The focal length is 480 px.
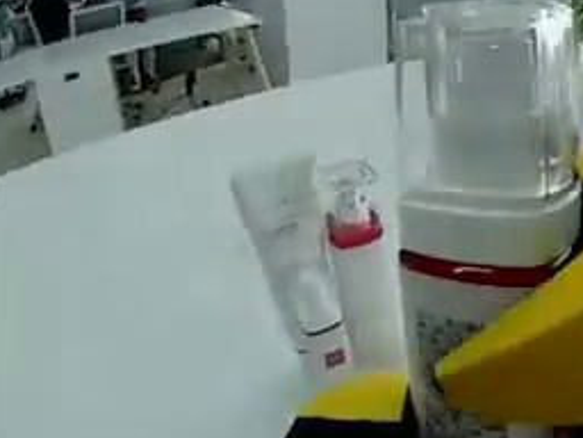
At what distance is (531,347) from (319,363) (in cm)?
30.7

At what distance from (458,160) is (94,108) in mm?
2375

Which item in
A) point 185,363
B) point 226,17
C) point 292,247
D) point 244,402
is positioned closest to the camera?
point 292,247

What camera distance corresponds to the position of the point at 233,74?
358.6cm

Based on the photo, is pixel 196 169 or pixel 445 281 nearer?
pixel 445 281

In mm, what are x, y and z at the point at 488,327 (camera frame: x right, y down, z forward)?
(28, 17, 67)

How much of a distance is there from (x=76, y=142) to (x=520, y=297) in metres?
2.428

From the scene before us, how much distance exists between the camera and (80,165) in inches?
34.99

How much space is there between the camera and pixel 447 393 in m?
0.069

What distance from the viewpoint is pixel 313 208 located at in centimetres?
34.0

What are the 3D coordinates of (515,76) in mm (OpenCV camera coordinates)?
(30, -20, 59)

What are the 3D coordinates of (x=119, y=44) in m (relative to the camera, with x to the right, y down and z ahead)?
(-0.932, -0.796, 2.236)

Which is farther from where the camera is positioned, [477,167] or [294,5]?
[294,5]

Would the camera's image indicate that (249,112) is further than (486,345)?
Yes

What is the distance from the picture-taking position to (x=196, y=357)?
436 mm

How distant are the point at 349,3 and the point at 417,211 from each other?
2.899 metres

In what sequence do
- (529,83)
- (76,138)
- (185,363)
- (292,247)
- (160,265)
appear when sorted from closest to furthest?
(529,83) → (292,247) → (185,363) → (160,265) → (76,138)

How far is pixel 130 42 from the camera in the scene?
226.9cm

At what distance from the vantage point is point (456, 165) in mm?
68

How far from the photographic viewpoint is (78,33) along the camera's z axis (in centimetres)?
301.1

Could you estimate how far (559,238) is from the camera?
6.2 centimetres

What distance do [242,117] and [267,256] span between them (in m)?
0.667

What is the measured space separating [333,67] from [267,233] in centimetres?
267.5
